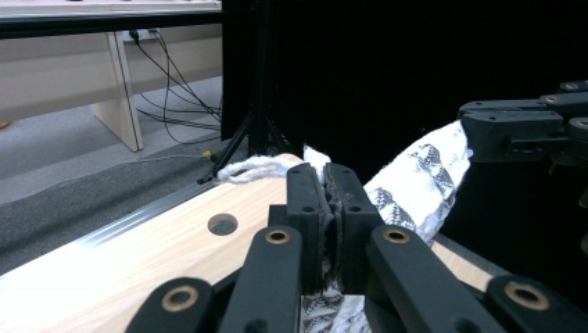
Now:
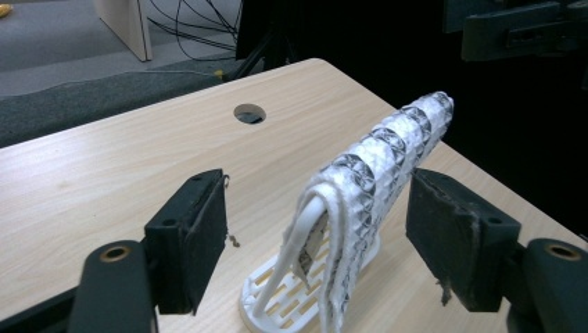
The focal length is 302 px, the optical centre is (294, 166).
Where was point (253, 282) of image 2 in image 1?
out of view
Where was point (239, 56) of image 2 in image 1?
[224, 137]
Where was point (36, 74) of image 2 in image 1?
[33, 177]
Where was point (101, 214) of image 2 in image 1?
out of view
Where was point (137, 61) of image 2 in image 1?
[130, 152]
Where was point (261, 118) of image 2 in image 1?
[234, 225]
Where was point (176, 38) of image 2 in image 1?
[165, 125]
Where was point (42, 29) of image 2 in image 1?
[41, 133]
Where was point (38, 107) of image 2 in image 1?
[33, 210]
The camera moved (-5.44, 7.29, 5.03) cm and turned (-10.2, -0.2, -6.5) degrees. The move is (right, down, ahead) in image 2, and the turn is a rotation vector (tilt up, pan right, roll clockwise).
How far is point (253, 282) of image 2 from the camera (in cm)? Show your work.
In image 1: out of view, so can't triangulate
Depth ≈ 27.5 cm
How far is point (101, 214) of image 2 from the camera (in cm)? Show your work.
In image 1: out of view, so can't triangulate
Depth ≈ 30.4 cm
